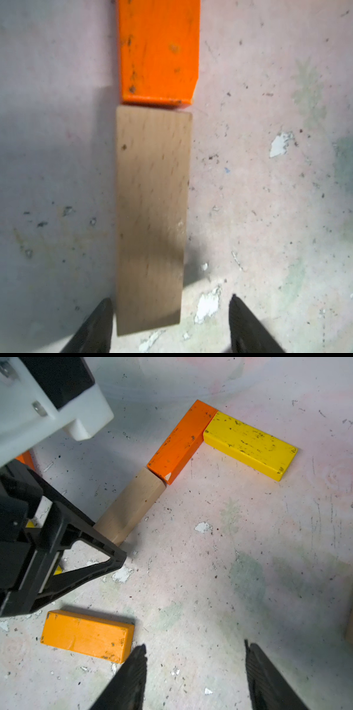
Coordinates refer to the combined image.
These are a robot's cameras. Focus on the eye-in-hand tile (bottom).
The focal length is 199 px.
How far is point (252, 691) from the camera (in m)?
0.08
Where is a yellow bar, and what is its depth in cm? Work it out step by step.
Position in the image: (249, 444)
Edges: (209, 423), (289, 465)
Apparent span = √((289 − 209)² + (465 − 423)²) = 90 px
Real span ≈ 8.9 cm
Depth = focal length × real span ÷ apparent span = 199 × 8.9 ÷ 90 = 19.7 cm
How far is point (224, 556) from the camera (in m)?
0.19
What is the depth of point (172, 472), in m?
0.20
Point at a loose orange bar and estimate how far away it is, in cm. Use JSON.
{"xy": [88, 635], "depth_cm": 18.5}
